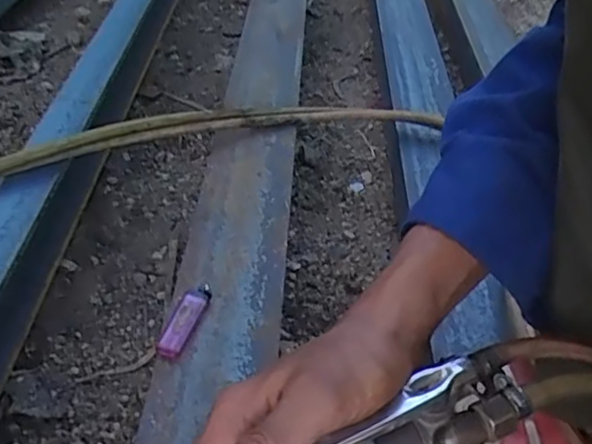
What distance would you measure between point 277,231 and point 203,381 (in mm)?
192

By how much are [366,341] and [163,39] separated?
917 millimetres

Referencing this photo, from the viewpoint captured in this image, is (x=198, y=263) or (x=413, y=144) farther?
(x=413, y=144)

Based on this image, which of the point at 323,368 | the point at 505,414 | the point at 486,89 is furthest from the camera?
the point at 486,89

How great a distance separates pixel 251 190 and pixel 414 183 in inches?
8.16

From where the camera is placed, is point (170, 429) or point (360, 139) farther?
point (360, 139)

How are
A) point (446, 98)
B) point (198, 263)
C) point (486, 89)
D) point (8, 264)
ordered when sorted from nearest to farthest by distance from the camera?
point (486, 89)
point (8, 264)
point (198, 263)
point (446, 98)

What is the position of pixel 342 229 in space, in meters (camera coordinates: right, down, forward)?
(0.058, 0.010, 0.790)

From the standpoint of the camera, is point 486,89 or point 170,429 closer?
point 486,89

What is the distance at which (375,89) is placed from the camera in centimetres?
106.8

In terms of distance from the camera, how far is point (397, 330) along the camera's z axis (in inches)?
11.49

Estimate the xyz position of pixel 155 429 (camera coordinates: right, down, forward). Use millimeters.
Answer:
(-104, 153, 464)

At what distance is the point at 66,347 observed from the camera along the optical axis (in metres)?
0.612

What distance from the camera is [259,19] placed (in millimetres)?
1031

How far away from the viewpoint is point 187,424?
46.9cm

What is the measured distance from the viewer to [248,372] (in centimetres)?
51.0

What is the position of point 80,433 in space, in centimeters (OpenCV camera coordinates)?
(-18.7, 18.4, 54.5)

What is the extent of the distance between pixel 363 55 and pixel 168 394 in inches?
32.95

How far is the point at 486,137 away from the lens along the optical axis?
13.80 inches

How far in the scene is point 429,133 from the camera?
2.796 feet

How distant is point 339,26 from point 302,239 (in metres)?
0.687

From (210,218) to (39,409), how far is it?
0.237m

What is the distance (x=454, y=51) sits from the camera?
119.5 cm
